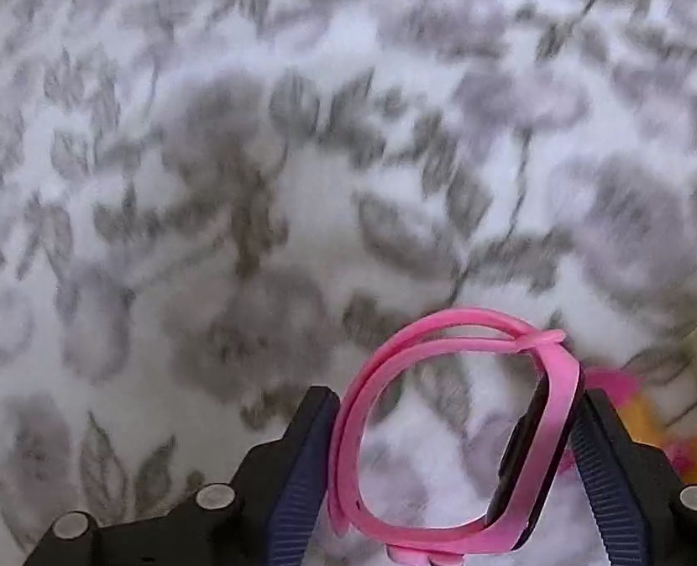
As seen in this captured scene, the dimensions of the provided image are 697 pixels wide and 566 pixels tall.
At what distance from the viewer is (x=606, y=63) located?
22.7 centimetres

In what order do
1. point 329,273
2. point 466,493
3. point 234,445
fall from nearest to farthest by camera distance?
1. point 466,493
2. point 234,445
3. point 329,273

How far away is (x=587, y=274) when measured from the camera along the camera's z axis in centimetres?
18.8

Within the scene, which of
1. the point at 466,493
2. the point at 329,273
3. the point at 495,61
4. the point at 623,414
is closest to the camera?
the point at 623,414

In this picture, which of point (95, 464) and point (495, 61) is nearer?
point (95, 464)

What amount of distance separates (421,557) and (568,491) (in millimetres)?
75

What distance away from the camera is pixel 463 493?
0.546ft

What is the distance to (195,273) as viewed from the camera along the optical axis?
0.724 feet

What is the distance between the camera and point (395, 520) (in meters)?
0.167

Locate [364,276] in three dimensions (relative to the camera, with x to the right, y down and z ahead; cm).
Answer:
(0.6, -0.2, 20.5)

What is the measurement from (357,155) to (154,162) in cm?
10.9

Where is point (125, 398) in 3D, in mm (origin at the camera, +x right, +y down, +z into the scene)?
(-97, 49, 204)

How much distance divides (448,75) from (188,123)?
138 mm

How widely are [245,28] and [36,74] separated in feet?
0.600

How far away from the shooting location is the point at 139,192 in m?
0.246

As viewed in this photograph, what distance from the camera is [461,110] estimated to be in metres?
0.230

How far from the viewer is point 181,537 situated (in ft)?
0.242

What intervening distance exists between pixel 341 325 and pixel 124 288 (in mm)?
106

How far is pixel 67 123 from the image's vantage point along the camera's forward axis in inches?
11.20

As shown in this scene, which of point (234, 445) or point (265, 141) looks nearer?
point (234, 445)

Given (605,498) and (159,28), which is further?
(159,28)

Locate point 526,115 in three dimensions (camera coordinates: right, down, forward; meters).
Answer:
(0.081, -0.079, 0.223)

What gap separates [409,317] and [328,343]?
0.106 feet
